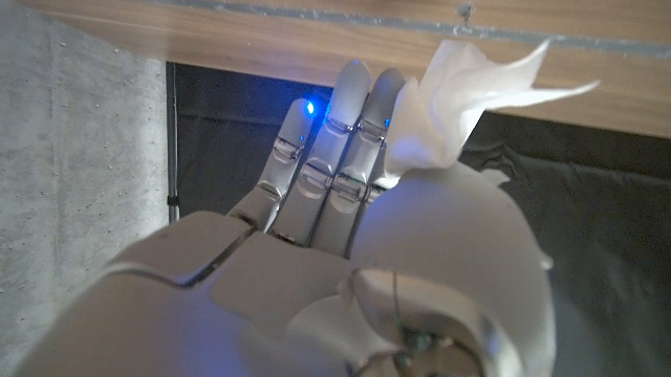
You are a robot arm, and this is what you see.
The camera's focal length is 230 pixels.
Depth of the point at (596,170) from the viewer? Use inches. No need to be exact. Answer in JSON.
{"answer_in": 17}

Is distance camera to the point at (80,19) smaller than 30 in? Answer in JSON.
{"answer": true}

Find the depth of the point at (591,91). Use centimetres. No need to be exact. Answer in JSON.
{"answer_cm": 26}

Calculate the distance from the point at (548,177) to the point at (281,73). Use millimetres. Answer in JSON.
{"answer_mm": 525}

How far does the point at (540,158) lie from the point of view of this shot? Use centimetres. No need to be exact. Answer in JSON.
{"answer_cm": 45}

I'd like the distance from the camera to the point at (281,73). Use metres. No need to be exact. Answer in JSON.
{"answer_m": 0.38}

